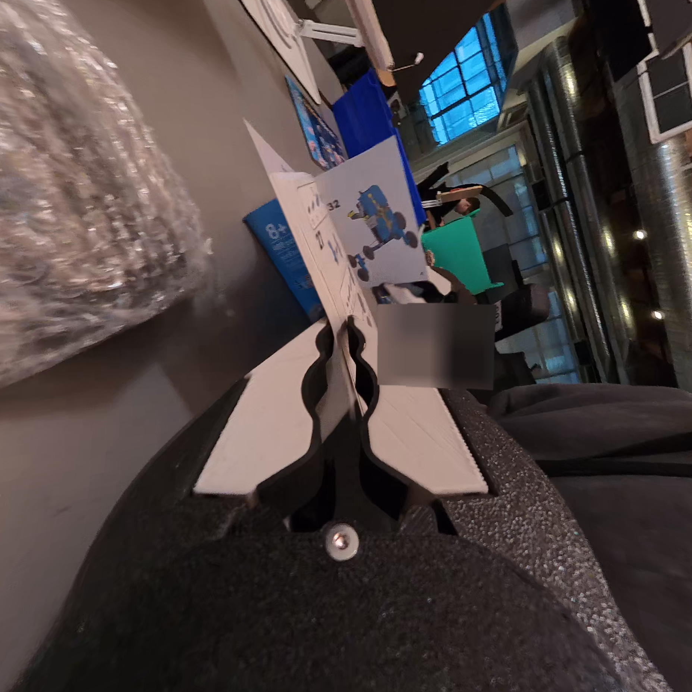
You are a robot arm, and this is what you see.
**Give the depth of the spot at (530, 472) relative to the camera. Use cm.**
6.7cm

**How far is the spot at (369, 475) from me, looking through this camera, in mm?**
73mm

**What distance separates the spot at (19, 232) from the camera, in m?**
0.085m

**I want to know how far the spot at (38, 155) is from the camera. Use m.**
0.089m

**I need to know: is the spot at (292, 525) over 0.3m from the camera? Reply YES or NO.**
NO

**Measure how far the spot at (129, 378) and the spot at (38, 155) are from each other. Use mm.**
87mm

